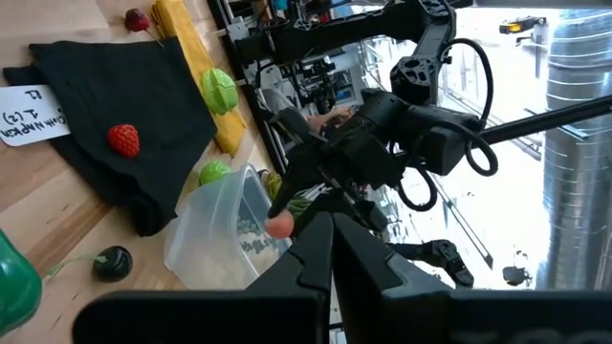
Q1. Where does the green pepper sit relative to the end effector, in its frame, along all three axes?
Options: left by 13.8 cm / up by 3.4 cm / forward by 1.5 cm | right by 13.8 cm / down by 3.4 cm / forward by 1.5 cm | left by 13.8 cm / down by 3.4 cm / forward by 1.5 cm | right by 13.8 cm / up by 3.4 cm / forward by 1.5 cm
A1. left by 13.8 cm / down by 3.4 cm / forward by 1.5 cm

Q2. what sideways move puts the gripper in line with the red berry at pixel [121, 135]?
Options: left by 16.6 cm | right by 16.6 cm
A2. left by 16.6 cm

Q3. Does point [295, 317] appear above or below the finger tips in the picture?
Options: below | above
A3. below

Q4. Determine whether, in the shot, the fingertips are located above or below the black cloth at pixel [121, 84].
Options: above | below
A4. below

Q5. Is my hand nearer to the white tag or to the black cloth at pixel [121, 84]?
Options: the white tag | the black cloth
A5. the white tag

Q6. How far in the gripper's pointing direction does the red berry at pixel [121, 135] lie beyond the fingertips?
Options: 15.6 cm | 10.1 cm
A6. 15.6 cm

